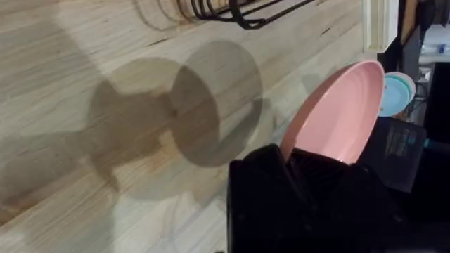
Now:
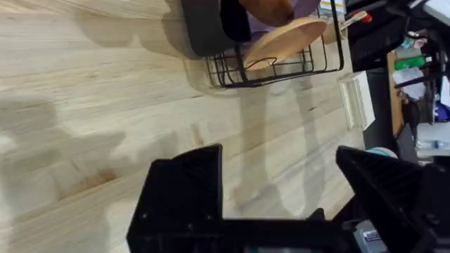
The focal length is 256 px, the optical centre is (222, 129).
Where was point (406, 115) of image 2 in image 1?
[419, 16]
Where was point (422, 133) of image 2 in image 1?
[431, 37]
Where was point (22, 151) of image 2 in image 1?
out of view
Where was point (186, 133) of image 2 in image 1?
[149, 104]
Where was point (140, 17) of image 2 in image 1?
out of view
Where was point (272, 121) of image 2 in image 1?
[274, 60]
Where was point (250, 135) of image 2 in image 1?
[244, 86]
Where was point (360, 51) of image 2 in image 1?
out of view
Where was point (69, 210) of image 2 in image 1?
out of view
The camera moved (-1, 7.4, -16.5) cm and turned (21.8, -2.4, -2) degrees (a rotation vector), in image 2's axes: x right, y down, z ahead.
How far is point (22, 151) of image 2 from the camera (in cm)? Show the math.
Match in image 1: out of view, so can't triangulate
Estimated depth ≈ 30.0 cm
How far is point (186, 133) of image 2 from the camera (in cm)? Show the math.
Match in image 1: (149, 104)
Lens distortion: small
With the camera's turn undone = (149, 104) rotated by (-21.8, 2.4, 2) degrees = (157, 201)
Disparity in y = 201 - 133 = 68 px
Pixels from centre = 201 - 129 = 72 px
Depth = (focal length × move down - pixels from centre × move ahead) / disparity = (256 × 7.4 - 72 × (-16.5)) / 68 = (1894.4 - (-1188)) / 68 = 3082.4 / 68 = 45.3 cm
